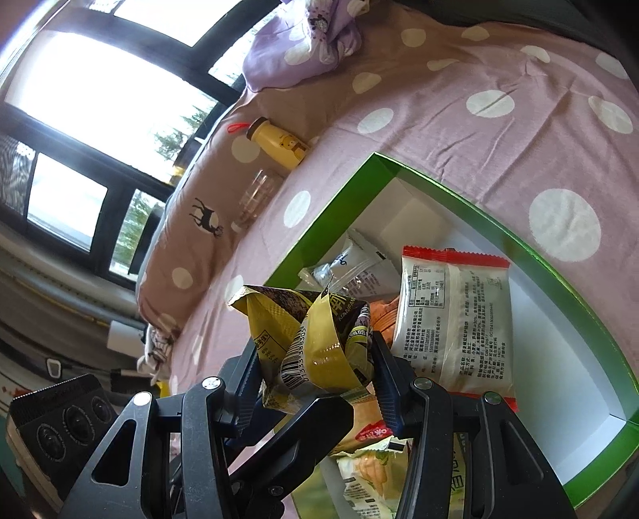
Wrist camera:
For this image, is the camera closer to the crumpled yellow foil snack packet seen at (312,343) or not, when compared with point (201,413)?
No.
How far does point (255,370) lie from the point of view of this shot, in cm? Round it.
About 9 cm.
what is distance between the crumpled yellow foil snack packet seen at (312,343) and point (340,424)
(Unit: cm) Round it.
About 3 cm.
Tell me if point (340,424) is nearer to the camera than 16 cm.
Yes.
